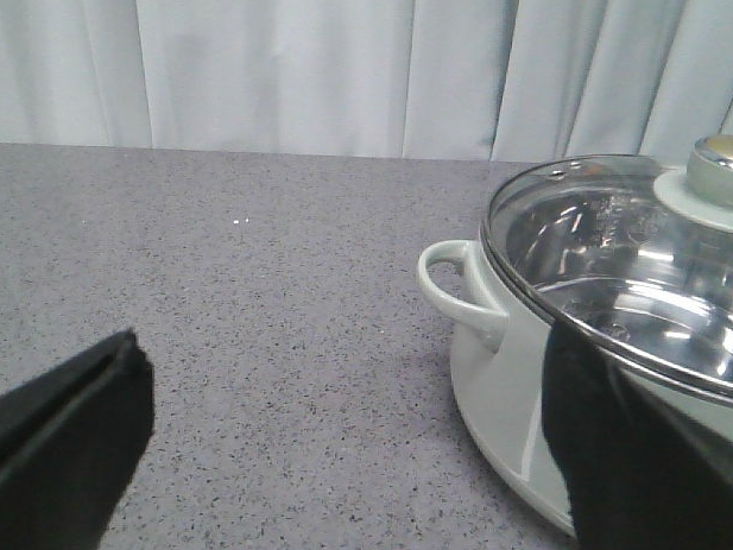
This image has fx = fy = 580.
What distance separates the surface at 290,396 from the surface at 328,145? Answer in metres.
roughly 0.43 metres

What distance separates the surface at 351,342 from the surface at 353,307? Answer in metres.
roughly 0.05 metres

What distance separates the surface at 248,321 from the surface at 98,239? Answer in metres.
roughly 0.20 metres

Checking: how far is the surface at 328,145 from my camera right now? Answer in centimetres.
About 76 centimetres from the camera.

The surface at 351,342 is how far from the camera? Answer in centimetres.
Approximately 46 centimetres.

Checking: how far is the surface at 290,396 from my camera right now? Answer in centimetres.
41 centimetres.

